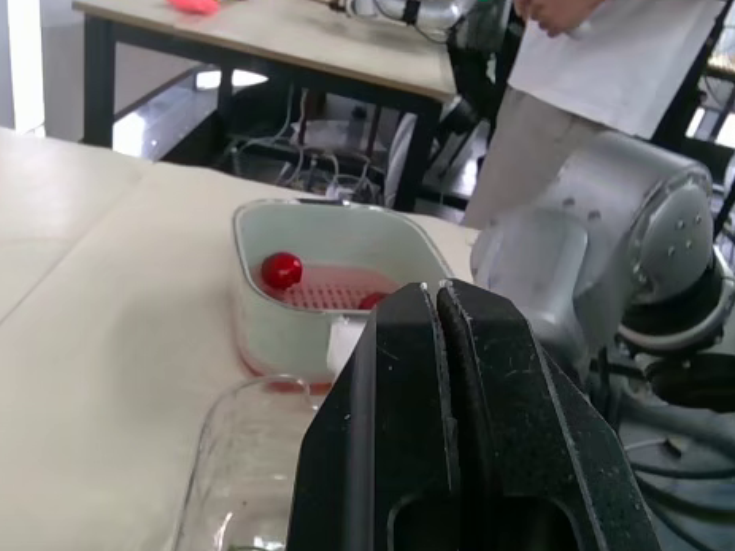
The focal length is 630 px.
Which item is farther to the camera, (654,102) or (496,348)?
(654,102)

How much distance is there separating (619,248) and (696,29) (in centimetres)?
84.0

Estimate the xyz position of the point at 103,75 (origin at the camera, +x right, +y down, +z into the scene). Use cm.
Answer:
(-52.4, -39.8, 123.1)

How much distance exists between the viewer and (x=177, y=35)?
46.70 inches

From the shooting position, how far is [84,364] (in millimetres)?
400

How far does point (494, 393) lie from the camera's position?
66 mm

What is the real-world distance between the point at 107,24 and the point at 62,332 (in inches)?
38.06

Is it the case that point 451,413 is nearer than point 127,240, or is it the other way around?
point 451,413

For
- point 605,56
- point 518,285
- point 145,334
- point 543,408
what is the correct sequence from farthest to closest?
point 605,56, point 145,334, point 518,285, point 543,408

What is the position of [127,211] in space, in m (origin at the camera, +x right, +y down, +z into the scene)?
(-0.221, -0.059, 0.576)

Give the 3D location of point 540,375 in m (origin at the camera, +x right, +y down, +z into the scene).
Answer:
(0.019, 0.011, 0.069)

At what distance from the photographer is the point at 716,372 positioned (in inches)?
12.26

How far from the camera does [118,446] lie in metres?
0.35

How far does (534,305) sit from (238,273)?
0.791 feet

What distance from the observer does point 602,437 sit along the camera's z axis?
0.212 feet

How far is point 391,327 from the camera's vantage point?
0.08 m

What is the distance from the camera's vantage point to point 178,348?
428 mm

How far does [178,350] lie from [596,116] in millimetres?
760

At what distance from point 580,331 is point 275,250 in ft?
1.08

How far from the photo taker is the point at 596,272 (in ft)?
0.73

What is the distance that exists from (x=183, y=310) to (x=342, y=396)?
41.5cm

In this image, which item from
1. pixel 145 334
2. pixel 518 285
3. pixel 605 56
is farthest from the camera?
pixel 605 56

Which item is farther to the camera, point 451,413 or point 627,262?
point 627,262
